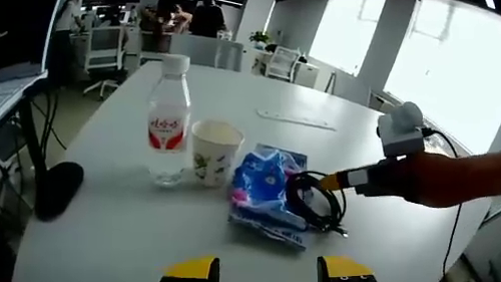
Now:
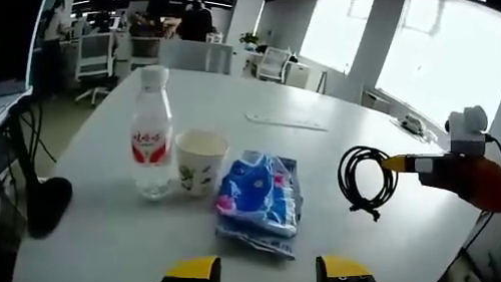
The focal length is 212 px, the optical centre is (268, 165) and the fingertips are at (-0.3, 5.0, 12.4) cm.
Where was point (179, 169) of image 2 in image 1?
[194, 157]
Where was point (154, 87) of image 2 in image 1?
[175, 75]
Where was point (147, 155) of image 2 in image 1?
[164, 141]
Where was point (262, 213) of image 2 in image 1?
[275, 203]
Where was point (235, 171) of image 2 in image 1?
[248, 164]
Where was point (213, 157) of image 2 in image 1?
[229, 146]
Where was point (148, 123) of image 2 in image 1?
[167, 110]
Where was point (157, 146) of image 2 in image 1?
[174, 132]
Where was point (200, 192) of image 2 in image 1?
[213, 181]
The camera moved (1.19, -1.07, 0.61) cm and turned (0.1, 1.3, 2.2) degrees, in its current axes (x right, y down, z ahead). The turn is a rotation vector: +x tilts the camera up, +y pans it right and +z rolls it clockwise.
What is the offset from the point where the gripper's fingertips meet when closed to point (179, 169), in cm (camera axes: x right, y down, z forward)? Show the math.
Same point in image 1: (194, 157)
Lens distortion: small
With the camera's turn undone = (194, 157) rotated by (-0.1, -1.3, -2.2) degrees = (188, 160)
Shift in x = 188 - 179 = 9 px, too small to triangulate
Estimated depth ≈ 26.7 cm
Right of the camera ≈ -11.9 cm
Down from the camera ≈ 0.4 cm
Offset = (right, down, depth) - fingertips = (-11.9, 0.4, 26.7) - (-0.3, 5.0, 12.4) = (-11.6, -4.6, 14.3) cm
Between the fingers? no
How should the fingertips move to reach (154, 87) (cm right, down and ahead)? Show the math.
Same point in image 1: (175, 75)
Lens distortion: too large to triangulate
Estimated depth ≈ 19.5 cm
Right of the camera ≈ -12.4 cm
Down from the camera ≈ -8.4 cm
Offset = (right, down, depth) - fingertips = (-12.4, -8.4, 19.5) - (-0.3, 5.0, 12.4) = (-12.1, -13.4, 7.1) cm
Between the fingers? no
